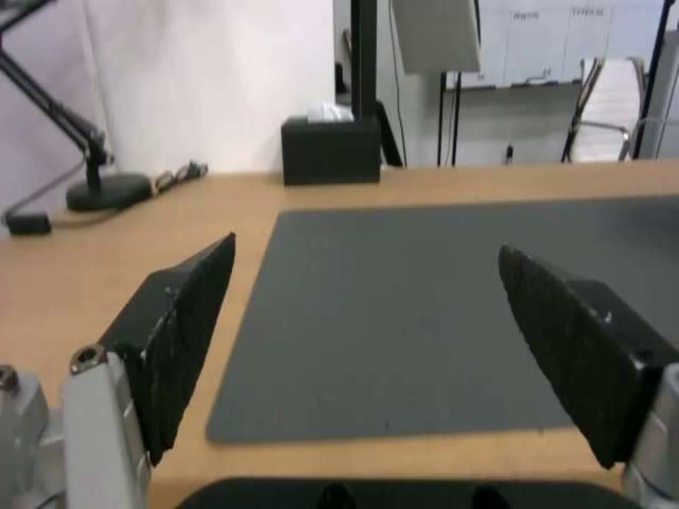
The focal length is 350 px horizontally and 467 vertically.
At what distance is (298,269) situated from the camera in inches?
16.23

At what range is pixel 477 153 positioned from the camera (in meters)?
3.020

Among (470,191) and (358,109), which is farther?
(358,109)

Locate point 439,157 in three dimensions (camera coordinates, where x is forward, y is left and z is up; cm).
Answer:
(284.6, -84.0, 61.6)

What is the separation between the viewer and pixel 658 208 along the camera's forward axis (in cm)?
54.7

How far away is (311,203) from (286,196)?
0.071m

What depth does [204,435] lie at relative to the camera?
9.29 inches

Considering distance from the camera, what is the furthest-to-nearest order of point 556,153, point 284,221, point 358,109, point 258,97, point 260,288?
point 556,153 → point 358,109 → point 258,97 → point 284,221 → point 260,288

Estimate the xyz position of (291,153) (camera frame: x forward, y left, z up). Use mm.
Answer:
(693, 95, 156)

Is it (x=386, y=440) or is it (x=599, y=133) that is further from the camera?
(x=599, y=133)

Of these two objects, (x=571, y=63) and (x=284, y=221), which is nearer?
(x=284, y=221)

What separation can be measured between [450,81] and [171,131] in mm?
2411

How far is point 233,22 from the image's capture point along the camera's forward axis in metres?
0.743

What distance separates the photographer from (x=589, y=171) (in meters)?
0.752

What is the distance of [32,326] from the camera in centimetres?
34.2

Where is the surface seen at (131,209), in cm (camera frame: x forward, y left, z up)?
(62.2, 37.8, 6.4)

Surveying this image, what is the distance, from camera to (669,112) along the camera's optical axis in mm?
2732

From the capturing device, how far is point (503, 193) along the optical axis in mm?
637

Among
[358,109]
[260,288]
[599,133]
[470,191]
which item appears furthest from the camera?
[599,133]

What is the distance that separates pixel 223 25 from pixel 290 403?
2.321 feet

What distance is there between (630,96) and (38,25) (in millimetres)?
3091

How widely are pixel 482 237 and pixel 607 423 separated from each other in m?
0.420

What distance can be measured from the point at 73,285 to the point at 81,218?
244 mm
